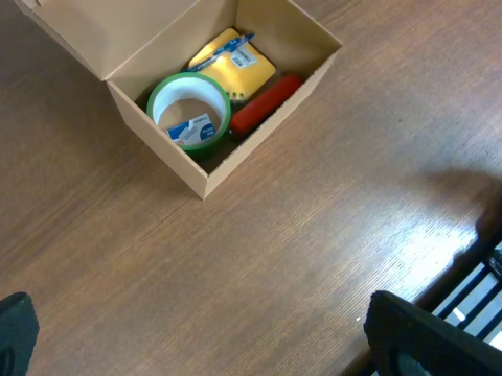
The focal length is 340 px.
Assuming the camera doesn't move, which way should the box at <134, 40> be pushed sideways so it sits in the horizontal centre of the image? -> right
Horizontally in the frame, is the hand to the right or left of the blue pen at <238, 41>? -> left
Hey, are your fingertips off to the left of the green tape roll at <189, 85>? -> no
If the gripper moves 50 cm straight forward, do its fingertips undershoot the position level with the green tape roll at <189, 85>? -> no
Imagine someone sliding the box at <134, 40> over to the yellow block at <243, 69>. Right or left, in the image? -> right
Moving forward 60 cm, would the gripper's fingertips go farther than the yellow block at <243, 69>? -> yes
